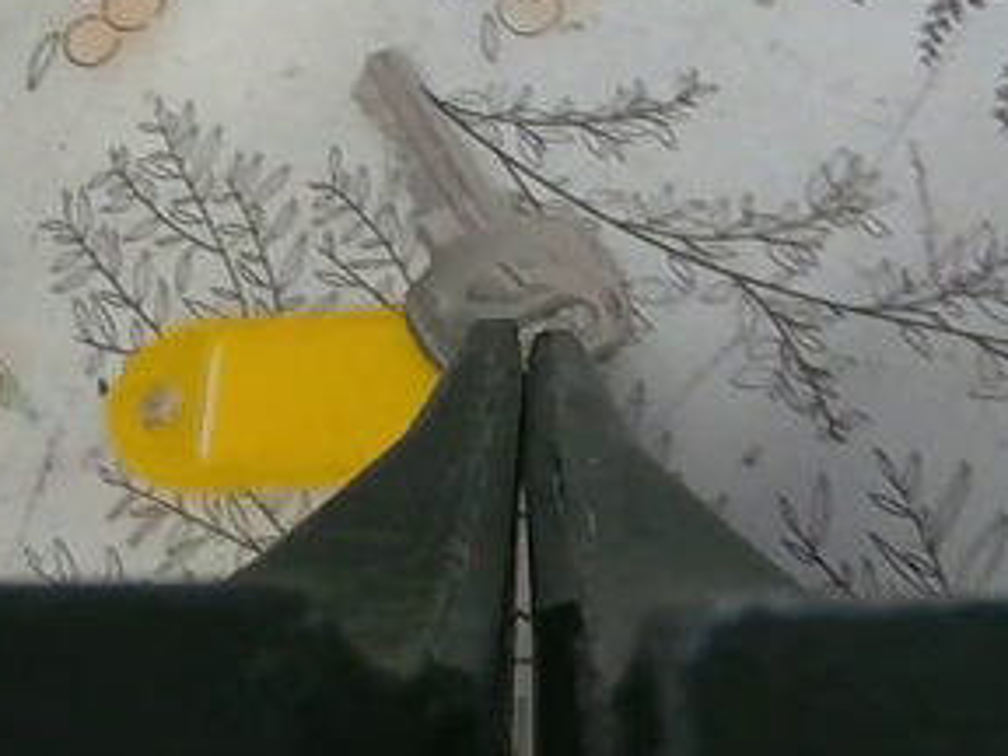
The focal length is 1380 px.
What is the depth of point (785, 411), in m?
0.153
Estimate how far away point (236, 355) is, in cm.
16.1
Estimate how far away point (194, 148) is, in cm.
18.2
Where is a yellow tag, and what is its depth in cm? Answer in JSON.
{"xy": [295, 397], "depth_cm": 15.8}
